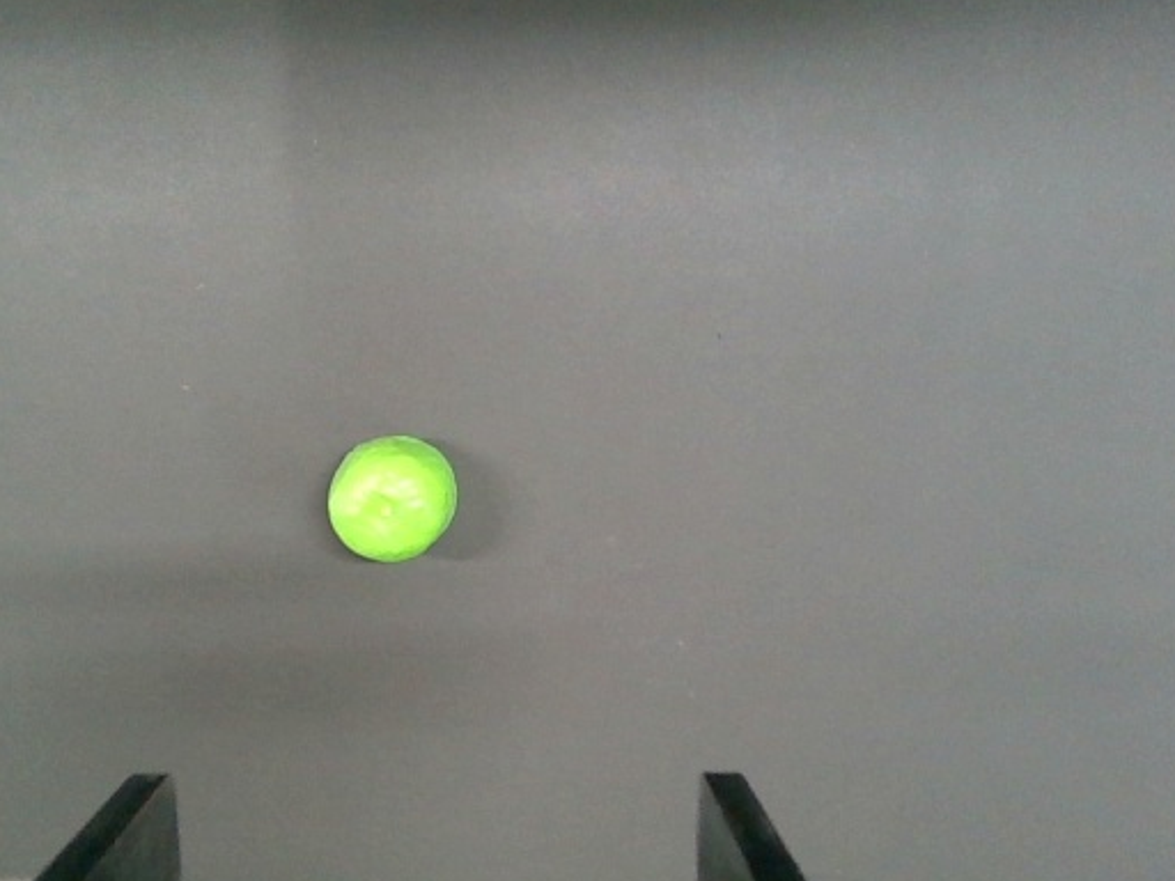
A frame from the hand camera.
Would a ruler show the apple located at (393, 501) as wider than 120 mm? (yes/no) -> no
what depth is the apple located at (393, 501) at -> 20.1 in
